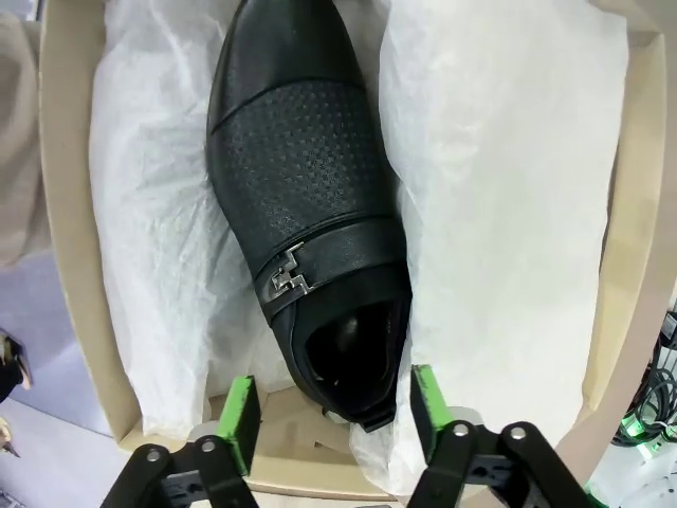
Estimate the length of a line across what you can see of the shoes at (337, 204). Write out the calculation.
True span ≈ 9.0 cm
Edge pixels: (237, 238), (393, 186)
Span in pixels = sqrt((393 - 237)^2 + (238 - 186)^2) = 164 px
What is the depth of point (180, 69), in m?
0.20
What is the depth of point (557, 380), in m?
0.28
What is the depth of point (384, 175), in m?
0.20
